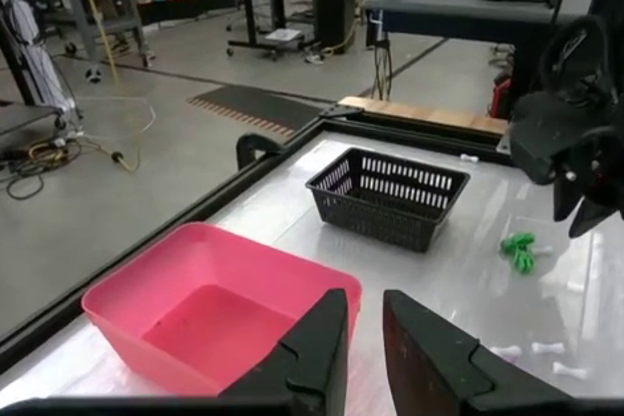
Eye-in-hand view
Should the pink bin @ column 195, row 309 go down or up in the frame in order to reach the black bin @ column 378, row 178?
up

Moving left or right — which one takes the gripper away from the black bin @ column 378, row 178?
left

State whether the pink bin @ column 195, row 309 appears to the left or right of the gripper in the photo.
left

